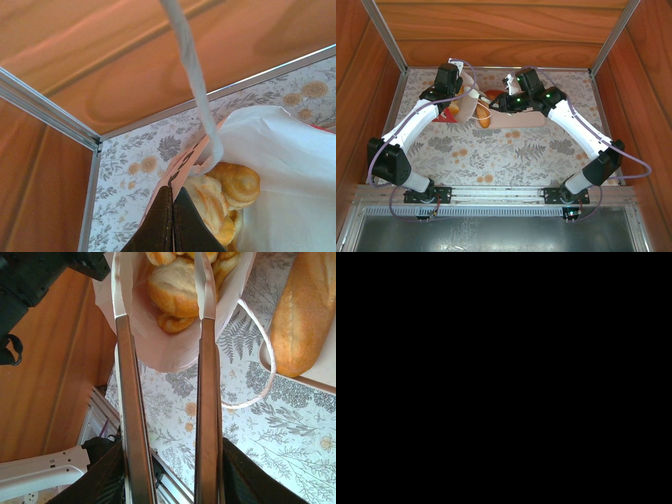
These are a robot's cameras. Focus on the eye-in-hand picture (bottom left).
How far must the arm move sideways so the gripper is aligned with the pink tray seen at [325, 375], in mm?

Probably 214 millimeters to the right.

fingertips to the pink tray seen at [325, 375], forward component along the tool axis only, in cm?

Around 18.1 centimeters to go.

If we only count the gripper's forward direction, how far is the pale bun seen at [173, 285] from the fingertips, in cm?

Around 27.9 centimeters forward.

